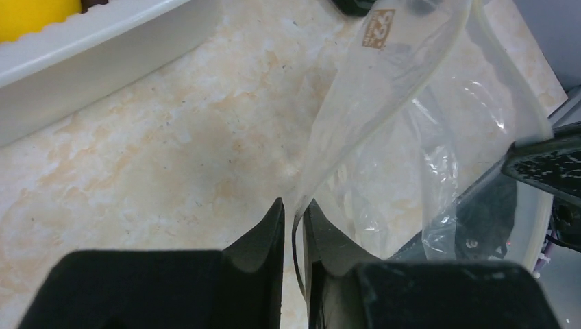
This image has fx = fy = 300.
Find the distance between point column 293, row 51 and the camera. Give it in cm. About 35.5 centimeters from the camera.
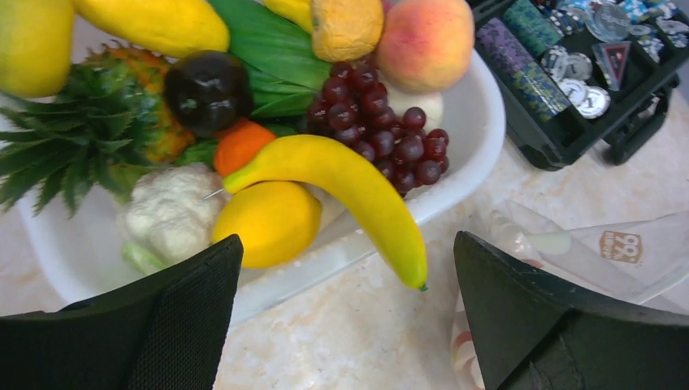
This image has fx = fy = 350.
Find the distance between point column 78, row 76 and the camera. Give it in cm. About 23.6 centimeters from the camera.
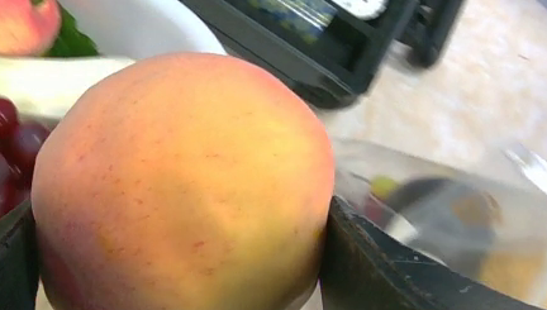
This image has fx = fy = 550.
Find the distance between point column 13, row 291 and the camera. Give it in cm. About 10.6 centimeters from the camera.
